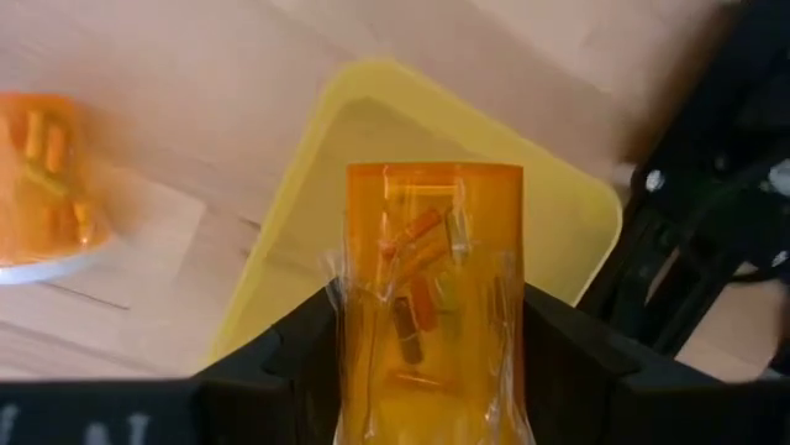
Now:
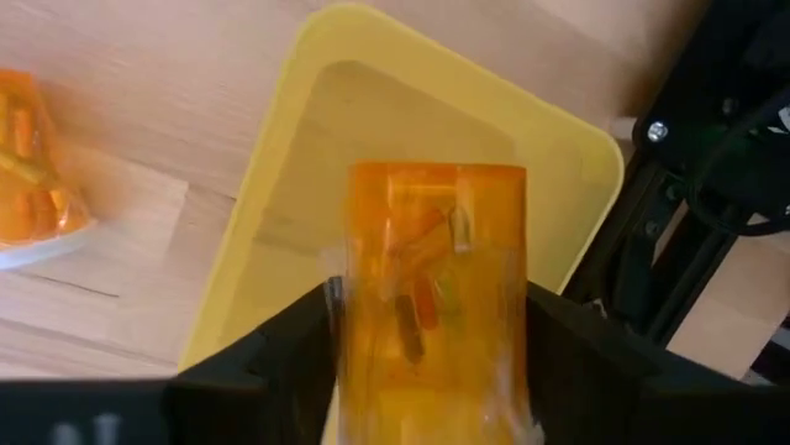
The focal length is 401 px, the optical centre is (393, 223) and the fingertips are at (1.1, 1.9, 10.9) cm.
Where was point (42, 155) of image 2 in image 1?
[72, 171]
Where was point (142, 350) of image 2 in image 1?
[144, 361]
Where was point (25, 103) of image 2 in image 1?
[60, 121]
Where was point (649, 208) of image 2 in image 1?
[644, 252]
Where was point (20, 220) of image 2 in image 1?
[43, 231]
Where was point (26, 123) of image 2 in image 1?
[60, 140]
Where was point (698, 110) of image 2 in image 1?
[693, 162]
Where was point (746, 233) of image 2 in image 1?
[736, 279]
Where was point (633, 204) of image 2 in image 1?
[629, 248]
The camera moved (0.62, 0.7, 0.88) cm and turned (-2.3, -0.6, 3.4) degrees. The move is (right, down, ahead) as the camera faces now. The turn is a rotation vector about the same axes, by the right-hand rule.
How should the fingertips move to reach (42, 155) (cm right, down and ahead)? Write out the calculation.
Match in image 1: (72, 171)
Lens distortion: small
With the camera's turn undone = (72, 171) rotated by (2.3, 0.6, -3.4) degrees = (74, 174)
Shift in x = 74 - 42 = 32 px
Pixels from centre = 74 - 393 = -319 px
Depth = (focal length × move right - pixels from centre × move ahead) / shift = (401 × 0.62 - (-319) × 0.88) / 32 = (248.62 - (-280.72)) / 32 = 529.34 / 32 = 16.5 cm
Right of the camera ≈ -14.7 cm
Down from the camera ≈ -2.9 cm
From the fingertips = (right, down, depth) - fingertips = (-14.7, -2.9, 16.5) - (1.1, 1.9, 10.9) = (-15.8, -4.8, 5.6) cm
Between the fingers? no
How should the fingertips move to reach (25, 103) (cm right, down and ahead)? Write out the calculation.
Match in image 1: (60, 121)
Lens distortion: small
With the camera's turn undone = (60, 121) rotated by (2.3, 0.6, -3.4) degrees = (58, 125)
Shift in x = 58 - 25 = 33 px
Pixels from centre = 58 - 393 = -335 px
Depth = (focal length × move right - pixels from centre × move ahead) / shift = (401 × 0.62 - (-335) × 0.88) / 33 = (248.62 - (-294.8)) / 33 = 543.42 / 33 = 16.5 cm
Right of the camera ≈ -15.4 cm
Down from the camera ≈ -5.0 cm
From the fingertips = (right, down, depth) - fingertips = (-15.4, -5.0, 16.5) - (1.1, 1.9, 10.9) = (-16.5, -6.9, 5.6) cm
Between the fingers? no
